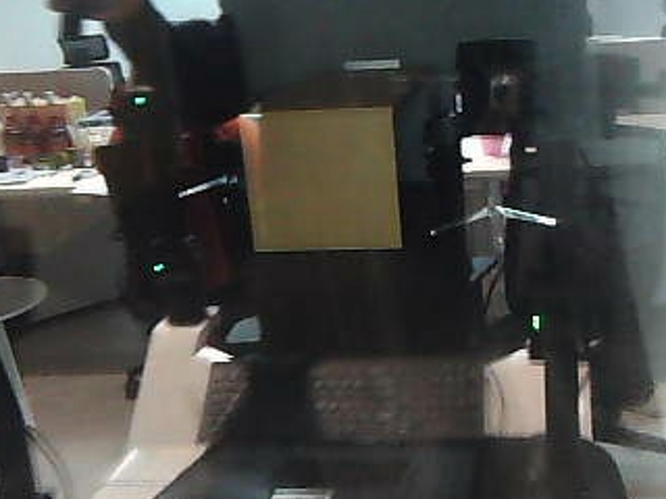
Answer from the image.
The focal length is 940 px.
<question>Give me the range from the camera to the spot at (x=423, y=19).
a) 1.6 m
b) 3.0 m</question>
<answer>a</answer>
<question>Give the depth of the spot at (x=248, y=348) relative to the camera.
a) 1.6 m
b) 3.2 m</question>
<answer>a</answer>
<question>Given the spot at (x=9, y=491) and the spot at (x=617, y=190), return the one closer to the camera.
a) the spot at (x=9, y=491)
b) the spot at (x=617, y=190)</question>
<answer>a</answer>
<question>Give the depth of the spot at (x=533, y=497) relative to the camera.
a) 1.2 m
b) 2.0 m
c) 0.7 m
d) 0.5 m</question>
<answer>a</answer>
<question>Find the distance between the spot at (x=523, y=435) and the camera.
a) 2.9 m
b) 1.4 m
c) 1.0 m
d) 2.0 m</question>
<answer>b</answer>
<question>Quick one: depth of the spot at (x=350, y=200)?
a) 1.5 m
b) 3.4 m</question>
<answer>a</answer>
<question>need distance the spot at (x=617, y=190) to the spot at (x=350, y=200)
a) 1.5 m
b) 4.8 m
c) 2.7 m
d) 0.8 m</question>
<answer>a</answer>
